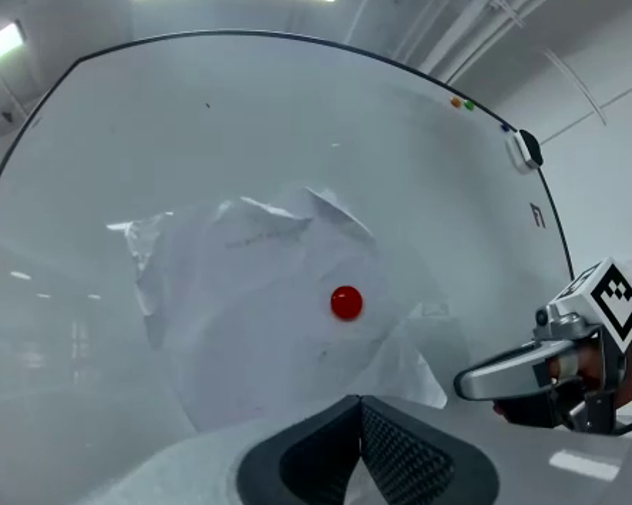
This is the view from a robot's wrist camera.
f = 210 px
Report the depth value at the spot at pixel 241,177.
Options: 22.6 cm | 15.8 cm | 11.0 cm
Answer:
22.6 cm
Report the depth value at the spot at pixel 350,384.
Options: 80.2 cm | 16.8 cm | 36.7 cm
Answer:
16.8 cm
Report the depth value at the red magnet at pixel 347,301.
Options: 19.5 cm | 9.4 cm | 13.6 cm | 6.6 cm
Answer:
19.5 cm
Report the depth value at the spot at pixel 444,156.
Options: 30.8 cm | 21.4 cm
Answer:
30.8 cm
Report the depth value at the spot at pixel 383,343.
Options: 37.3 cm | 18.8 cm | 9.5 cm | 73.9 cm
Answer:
18.8 cm
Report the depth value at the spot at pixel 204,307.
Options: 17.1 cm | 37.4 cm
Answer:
17.1 cm
